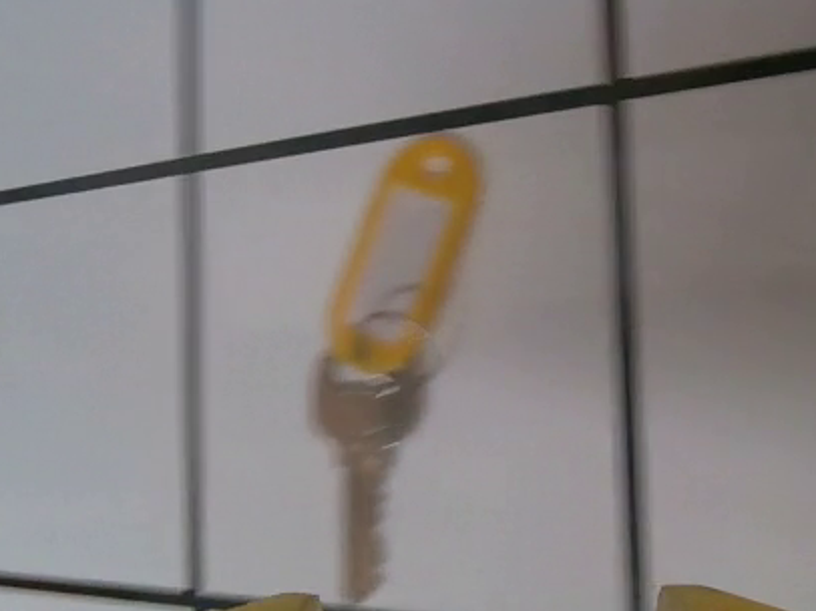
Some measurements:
1. How much does the yellow tag at (x=402, y=260) measure along its longest side? Round it. Write numbers in words.
five centimetres
2. How much distance separates the camera from the yellow tag at (x=402, y=260)? Round it. Write numbers in words.
sixteen centimetres
3. At what distance from the camera does the small key at (x=366, y=419) appear? Round it. Write numbers in words.
sixteen centimetres
